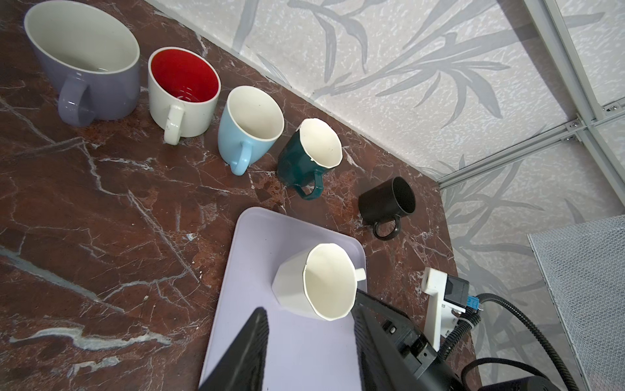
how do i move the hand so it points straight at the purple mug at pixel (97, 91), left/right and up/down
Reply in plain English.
Move the gripper 23.4 centimeters to the left and 7.4 centimeters up.
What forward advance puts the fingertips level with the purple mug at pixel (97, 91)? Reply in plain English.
It's 20.6 centimeters.
